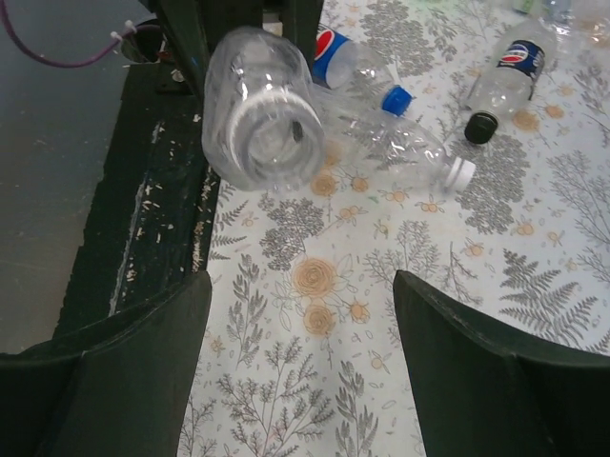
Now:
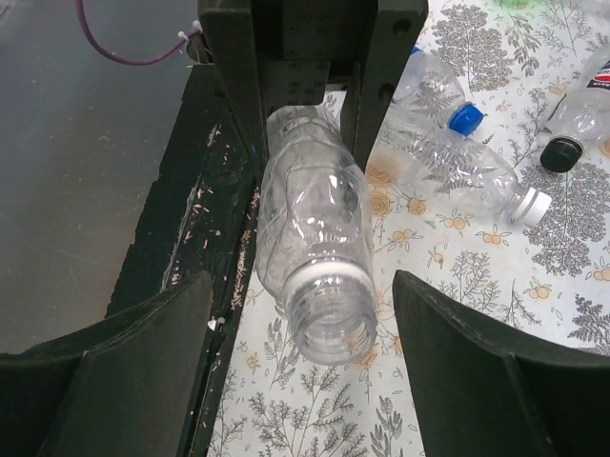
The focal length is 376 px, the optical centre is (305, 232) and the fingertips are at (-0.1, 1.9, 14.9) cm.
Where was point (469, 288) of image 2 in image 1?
[413, 253]
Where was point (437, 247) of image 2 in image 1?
[382, 219]
